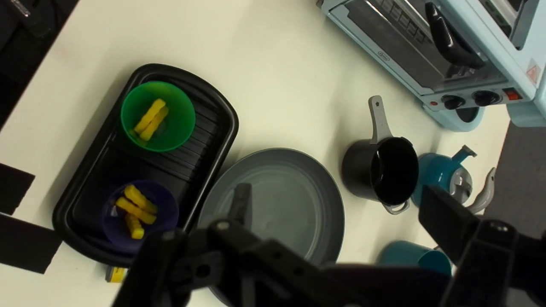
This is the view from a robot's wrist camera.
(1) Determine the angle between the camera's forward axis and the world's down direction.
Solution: About 27 deg.
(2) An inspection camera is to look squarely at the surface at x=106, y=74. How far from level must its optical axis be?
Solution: About 90 deg.
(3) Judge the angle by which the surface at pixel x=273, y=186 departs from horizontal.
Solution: About 1 deg.
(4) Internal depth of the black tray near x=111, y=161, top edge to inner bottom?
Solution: About 3 centimetres.
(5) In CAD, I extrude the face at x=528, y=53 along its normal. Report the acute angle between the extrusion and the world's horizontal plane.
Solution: About 88 deg.
